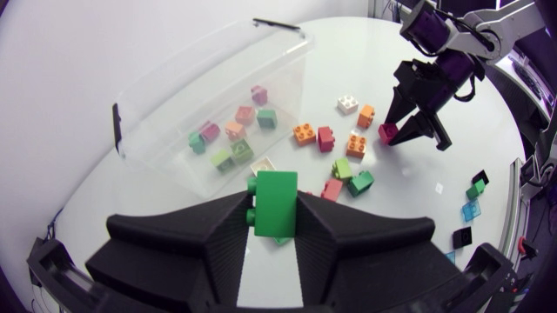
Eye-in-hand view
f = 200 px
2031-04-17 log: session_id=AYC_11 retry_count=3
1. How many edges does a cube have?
A cube has 12 edges.
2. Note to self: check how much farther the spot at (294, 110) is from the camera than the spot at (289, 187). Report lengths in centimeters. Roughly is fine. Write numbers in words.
Twenty-three centimetres
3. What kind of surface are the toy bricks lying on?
They are lying on a smooth white tabletop.
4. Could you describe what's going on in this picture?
A black gripper holds a green block above a white table scattered with colourful toy bricks and a clear plastic bin, while another robot arm reaches in from the upper right.
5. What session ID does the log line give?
The session ID is AYC_11.
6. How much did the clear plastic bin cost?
Can't tell from the photo.
